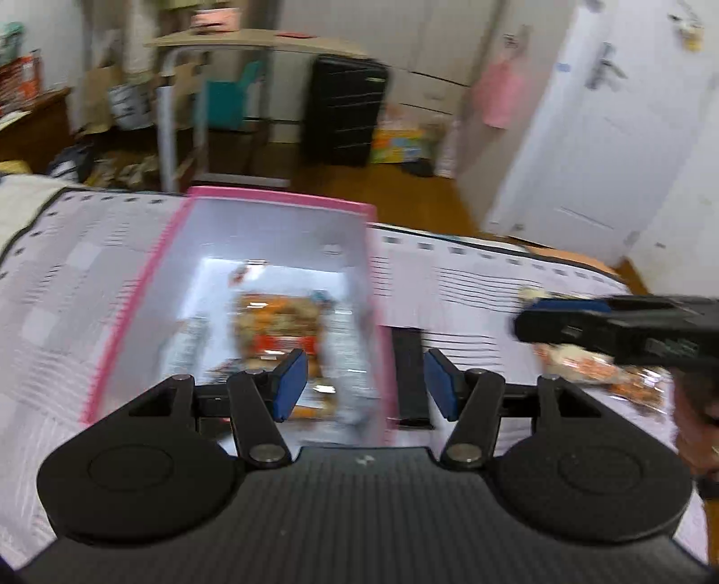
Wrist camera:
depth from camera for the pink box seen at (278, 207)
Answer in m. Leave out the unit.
0.374
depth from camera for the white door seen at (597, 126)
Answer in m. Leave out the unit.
1.052
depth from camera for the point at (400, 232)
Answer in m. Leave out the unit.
0.551
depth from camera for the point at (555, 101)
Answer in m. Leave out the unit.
1.017
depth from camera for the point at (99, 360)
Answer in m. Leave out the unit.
0.264
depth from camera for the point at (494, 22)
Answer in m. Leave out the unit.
1.282
